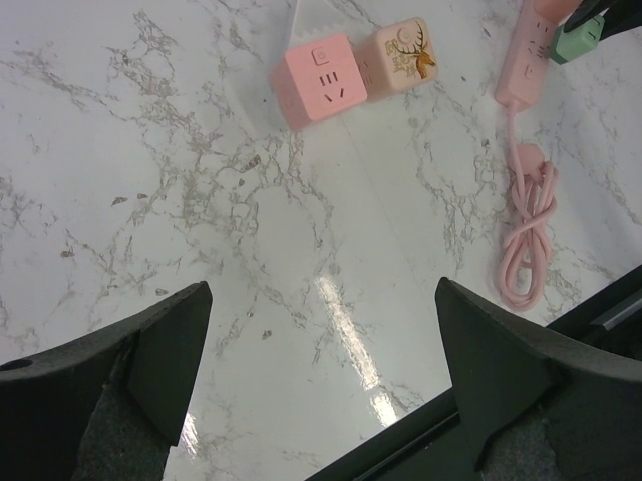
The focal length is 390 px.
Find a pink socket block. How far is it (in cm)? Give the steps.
Location: (317, 84)
Endpoints: (277, 96), (356, 67)
Size in the image = √((356 − 277)² + (96 − 67)²) = 84 px
Actual size ≈ 7.6 cm
Depth = focal length × actual size ÷ size in the image = 390 × 7.6 ÷ 84 = 35.3 cm
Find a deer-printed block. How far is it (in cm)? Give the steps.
Location: (395, 59)
Endpoints: (386, 27), (406, 90)
Size in the image = √((406 − 386)² + (90 − 27)²) = 66 px
Actual size ≈ 5.5 cm
Depth = focal length × actual size ÷ size in the image = 390 × 5.5 ÷ 66 = 32.5 cm
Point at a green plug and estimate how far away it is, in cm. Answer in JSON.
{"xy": [569, 45], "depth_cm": 43.5}
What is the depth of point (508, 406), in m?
0.090
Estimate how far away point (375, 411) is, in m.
0.393
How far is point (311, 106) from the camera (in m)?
0.323
